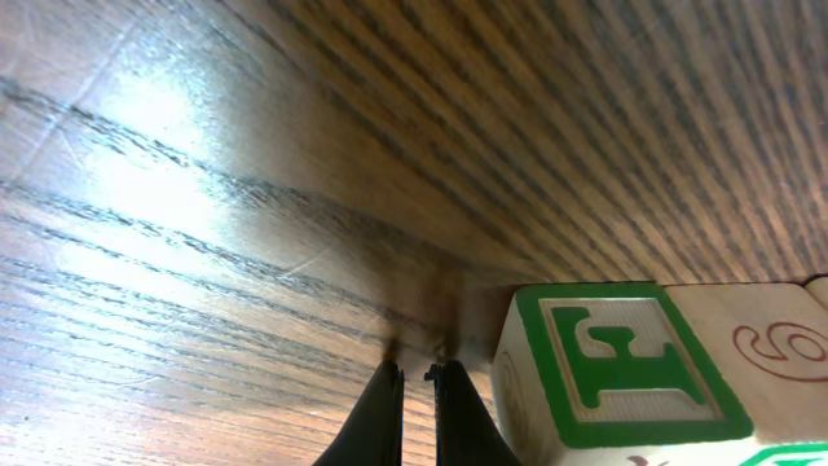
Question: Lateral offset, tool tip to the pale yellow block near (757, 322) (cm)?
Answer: 6.7 centimeters right

